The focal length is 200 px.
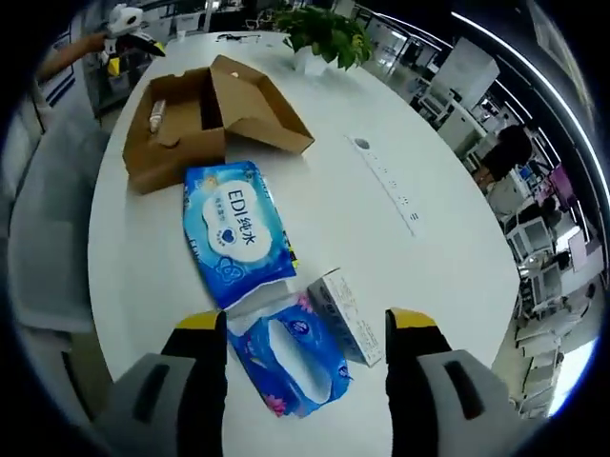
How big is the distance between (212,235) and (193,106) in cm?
37.1

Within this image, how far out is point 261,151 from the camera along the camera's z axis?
346 millimetres

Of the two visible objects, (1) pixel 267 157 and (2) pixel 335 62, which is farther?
(2) pixel 335 62

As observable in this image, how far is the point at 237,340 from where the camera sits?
17.4 centimetres

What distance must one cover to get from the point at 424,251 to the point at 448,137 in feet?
9.269

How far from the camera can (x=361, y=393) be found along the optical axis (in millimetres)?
195

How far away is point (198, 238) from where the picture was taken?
212 millimetres

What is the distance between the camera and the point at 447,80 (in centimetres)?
292.8

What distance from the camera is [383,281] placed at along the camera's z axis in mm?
287

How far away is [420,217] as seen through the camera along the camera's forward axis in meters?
0.383

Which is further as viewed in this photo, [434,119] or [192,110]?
[434,119]

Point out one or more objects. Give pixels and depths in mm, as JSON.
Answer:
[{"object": "darker blue tissue pack", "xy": [291, 350], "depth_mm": 160}, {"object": "small white carton", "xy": [348, 304], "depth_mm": 193}]

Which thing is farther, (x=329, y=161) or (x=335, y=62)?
(x=335, y=62)

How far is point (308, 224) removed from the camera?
0.300 metres

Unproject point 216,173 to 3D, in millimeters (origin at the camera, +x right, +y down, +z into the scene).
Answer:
(-119, -69, 247)

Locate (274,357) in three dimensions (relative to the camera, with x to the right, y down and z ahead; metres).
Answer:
(-0.027, 0.117, 0.149)

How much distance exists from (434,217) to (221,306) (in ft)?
1.489

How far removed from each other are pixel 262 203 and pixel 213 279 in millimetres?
111
